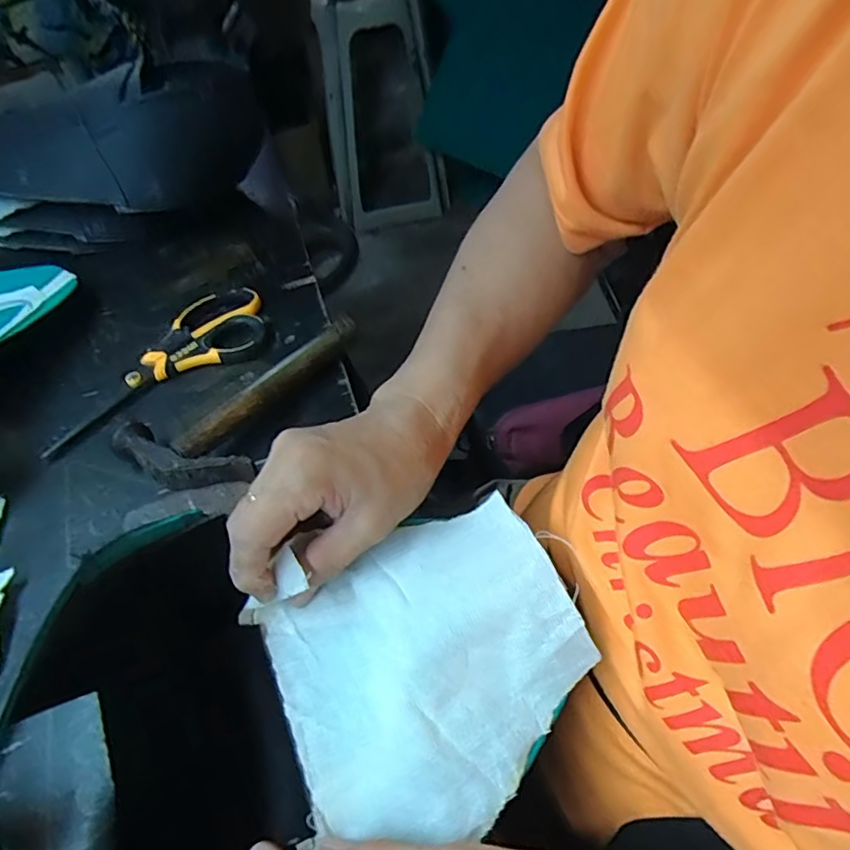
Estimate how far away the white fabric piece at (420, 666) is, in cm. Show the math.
Opposite edges: (380, 542), (483, 837)
Real size parallel to the image plane ~ 14.4 cm
Size in pixels = sqrt((483 - 380)**2 + (837 - 542)**2) = 312 px
Focal length ~ 570 px
Depth = focal length * real size / size in pixels = 570 * 14.4 / 312 = 26.3 cm
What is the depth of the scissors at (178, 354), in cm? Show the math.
Opposite edges: (44, 452), (270, 336)
Real size parallel to the image plane ~ 19.9 cm
Size in pixels = sqrt((270 - 44)**2 + (452 - 336)**2) = 254 px
Depth = focal length * real size / size in pixels = 570 * 19.9 / 254 = 44.7 cm
